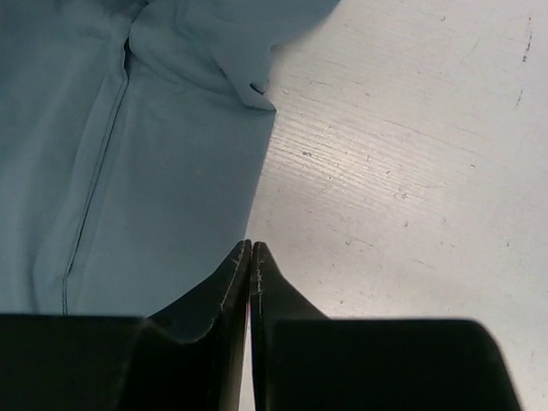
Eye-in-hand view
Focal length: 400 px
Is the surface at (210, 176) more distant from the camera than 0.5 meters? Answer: no
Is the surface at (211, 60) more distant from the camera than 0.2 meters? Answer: yes
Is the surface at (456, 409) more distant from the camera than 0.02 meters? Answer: yes
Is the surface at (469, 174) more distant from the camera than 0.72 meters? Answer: no
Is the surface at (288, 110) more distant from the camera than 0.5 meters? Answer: no
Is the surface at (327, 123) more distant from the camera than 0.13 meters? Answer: yes
